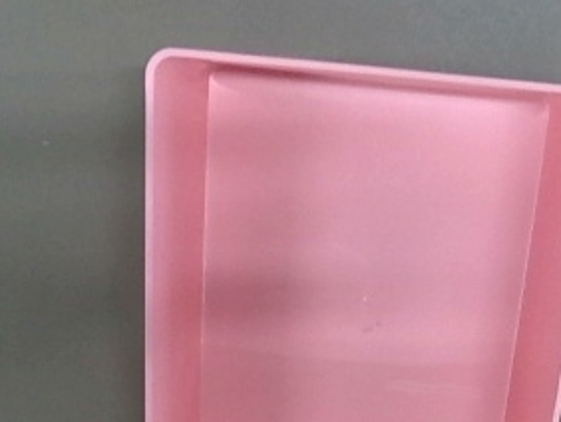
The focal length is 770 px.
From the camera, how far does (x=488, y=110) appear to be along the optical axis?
0.485 meters

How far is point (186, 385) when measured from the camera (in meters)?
0.520

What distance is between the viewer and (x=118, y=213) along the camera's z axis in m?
0.534

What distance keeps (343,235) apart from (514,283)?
0.121 meters

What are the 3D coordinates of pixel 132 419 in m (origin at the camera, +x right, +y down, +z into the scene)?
(-0.105, 0.151, 0.566)

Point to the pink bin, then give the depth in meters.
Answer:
(363, 331), 0.530 meters

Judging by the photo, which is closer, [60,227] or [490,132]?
[490,132]

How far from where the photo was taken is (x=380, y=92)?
492 mm

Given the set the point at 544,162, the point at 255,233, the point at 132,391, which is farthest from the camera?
the point at 132,391

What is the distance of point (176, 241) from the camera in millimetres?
477

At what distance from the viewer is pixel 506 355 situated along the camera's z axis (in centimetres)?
52.0

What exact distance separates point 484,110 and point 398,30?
0.073 m

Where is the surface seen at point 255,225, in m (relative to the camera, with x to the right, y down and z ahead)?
(-0.015, 0.011, 0.525)

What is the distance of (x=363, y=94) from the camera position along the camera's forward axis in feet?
1.622

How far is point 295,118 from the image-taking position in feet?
1.656

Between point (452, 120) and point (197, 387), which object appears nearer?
point (452, 120)

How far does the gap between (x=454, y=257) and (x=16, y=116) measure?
298 mm

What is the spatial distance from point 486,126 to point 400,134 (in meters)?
0.055
